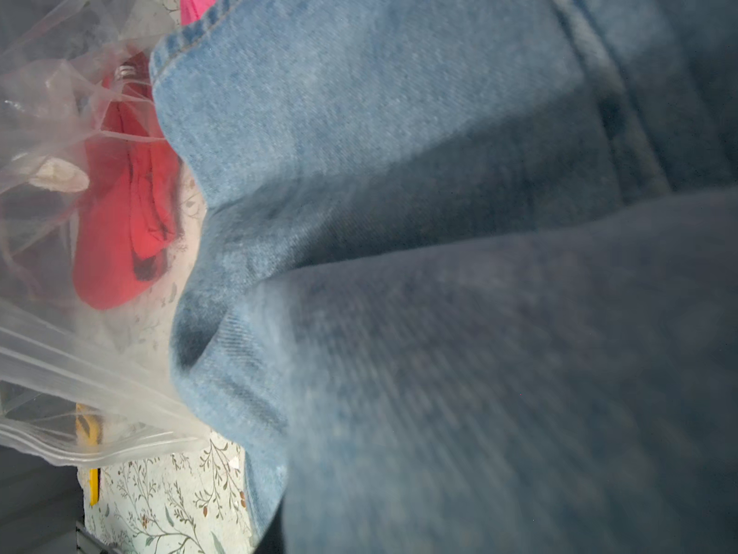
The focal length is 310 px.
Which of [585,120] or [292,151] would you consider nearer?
[585,120]

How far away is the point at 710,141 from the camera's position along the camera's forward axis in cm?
6.6

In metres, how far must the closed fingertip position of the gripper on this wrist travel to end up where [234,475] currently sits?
0.245

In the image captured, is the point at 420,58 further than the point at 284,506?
Yes

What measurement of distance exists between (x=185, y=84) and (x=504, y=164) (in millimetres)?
132

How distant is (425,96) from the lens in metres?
0.089

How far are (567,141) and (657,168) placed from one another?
19 millimetres

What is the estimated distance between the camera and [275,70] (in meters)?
0.114

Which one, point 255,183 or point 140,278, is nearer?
point 255,183

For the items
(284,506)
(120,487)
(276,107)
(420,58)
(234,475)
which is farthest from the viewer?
(120,487)

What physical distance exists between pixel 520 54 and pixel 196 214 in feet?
1.050

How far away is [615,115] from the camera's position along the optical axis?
0.071 metres

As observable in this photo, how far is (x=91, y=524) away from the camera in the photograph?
1.744 feet

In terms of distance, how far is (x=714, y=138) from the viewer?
2.59 inches

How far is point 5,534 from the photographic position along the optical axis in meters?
0.516

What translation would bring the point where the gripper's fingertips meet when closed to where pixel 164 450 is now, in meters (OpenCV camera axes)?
(-0.225, 0.130, 0.243)

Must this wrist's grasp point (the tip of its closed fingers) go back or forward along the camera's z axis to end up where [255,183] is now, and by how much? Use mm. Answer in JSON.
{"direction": "forward", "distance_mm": 37}

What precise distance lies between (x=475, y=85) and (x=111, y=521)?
706 mm

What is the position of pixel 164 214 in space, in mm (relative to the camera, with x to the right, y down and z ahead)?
(-215, -61, 318)

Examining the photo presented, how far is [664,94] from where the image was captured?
68 millimetres

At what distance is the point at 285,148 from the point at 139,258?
30.2 centimetres

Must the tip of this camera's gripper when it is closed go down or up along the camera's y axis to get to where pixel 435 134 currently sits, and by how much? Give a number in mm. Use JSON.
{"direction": "up", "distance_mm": 87}

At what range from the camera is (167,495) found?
0.356m

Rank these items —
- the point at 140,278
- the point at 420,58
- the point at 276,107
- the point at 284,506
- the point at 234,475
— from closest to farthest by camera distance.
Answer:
the point at 284,506 → the point at 420,58 → the point at 276,107 → the point at 234,475 → the point at 140,278

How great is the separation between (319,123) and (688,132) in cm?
9.8

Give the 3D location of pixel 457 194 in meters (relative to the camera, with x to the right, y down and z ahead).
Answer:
(0.024, -0.021, 0.084)

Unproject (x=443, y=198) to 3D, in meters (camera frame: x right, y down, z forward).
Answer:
(0.020, -0.020, 0.086)
